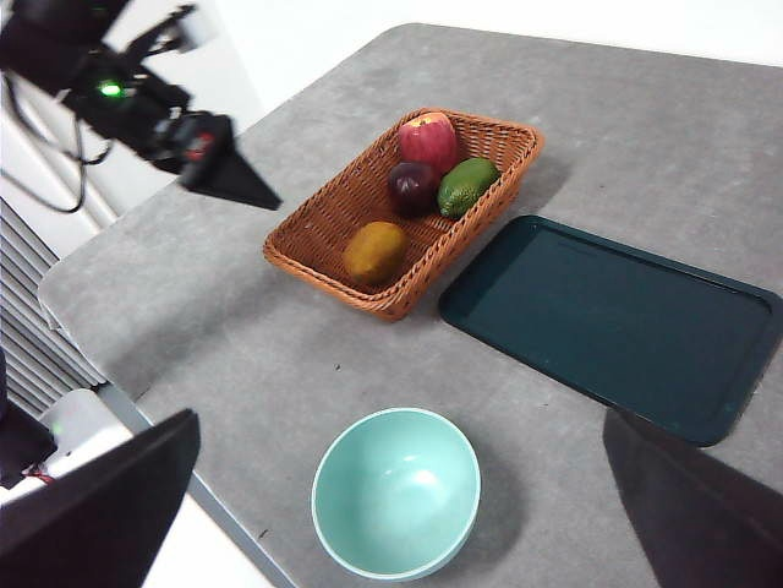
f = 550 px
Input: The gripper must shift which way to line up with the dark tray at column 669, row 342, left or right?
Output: right
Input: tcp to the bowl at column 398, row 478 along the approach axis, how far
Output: 0.242 meters
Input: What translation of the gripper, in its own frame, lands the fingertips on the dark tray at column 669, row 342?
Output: 0.223 meters to the right, 0.133 meters down and 0.310 meters forward
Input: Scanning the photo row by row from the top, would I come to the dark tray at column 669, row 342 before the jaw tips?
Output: yes
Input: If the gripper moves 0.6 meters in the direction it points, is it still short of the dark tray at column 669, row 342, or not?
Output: no
